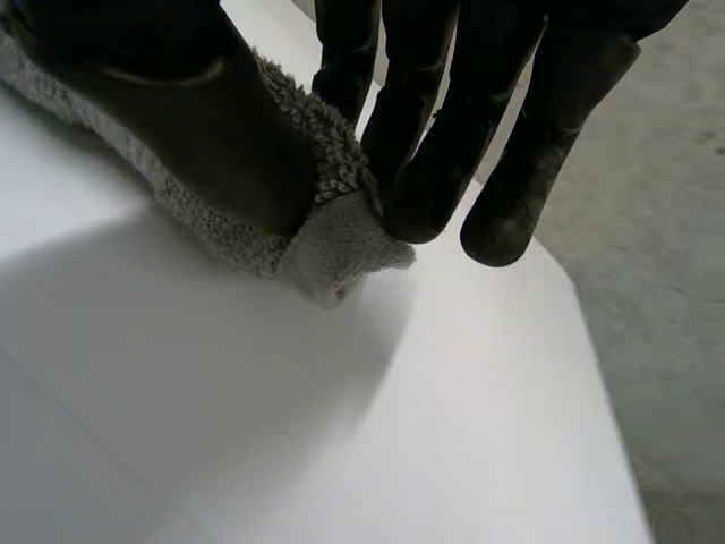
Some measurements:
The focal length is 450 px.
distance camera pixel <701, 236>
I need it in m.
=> Approximately 0.529m.
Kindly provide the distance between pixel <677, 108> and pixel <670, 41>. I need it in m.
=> Looks like 0.071m.
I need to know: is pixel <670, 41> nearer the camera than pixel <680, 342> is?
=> yes
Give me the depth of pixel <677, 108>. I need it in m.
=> 0.489m.
